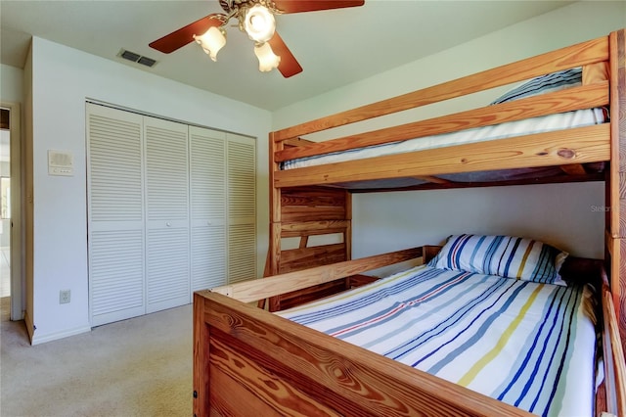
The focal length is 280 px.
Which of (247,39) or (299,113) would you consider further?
(299,113)

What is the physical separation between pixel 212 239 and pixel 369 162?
7.65ft

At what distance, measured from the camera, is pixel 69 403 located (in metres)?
1.45

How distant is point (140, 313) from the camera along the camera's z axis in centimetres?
266

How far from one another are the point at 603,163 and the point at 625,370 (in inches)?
39.0

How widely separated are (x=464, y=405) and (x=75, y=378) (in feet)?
7.19

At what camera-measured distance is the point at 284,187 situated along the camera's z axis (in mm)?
1918

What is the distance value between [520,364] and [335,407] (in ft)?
1.94

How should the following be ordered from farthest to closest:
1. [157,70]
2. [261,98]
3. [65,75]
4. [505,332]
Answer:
[261,98]
[157,70]
[65,75]
[505,332]

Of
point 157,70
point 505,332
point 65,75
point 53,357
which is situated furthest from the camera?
point 157,70

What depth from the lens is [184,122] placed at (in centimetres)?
296

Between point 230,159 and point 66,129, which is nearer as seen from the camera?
point 66,129

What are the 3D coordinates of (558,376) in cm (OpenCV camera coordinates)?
(64, 44, 72)

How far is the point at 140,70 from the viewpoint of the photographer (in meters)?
2.63

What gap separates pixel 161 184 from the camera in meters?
2.80

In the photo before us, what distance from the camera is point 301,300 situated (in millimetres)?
2082

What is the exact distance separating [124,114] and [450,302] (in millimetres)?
3024

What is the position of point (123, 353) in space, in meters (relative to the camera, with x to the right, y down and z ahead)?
(-1.33, 1.02, 1.95)

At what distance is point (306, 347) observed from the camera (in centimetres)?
61

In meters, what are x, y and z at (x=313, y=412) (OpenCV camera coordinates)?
(0.00, 0.45, 0.62)

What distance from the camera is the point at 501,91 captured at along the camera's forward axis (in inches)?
80.8

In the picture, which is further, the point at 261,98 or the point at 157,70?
the point at 261,98

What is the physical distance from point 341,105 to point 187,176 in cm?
183
